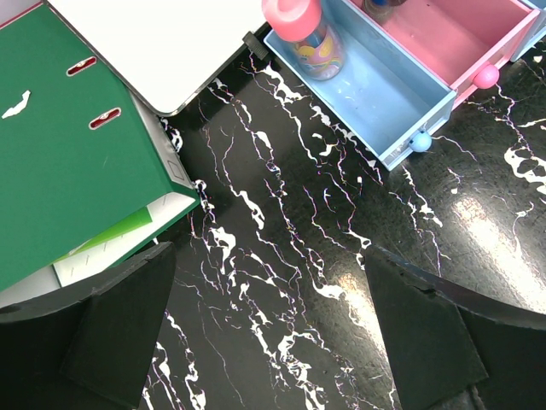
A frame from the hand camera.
**Question:** How far must the fingertips go to be at the pink-capped cylinder @ 303,26?
**Answer:** Close to 0.199 m.

**Question:** fingertips to the end light-blue bin @ 384,102 under 0.16 m?
**Answer:** No.

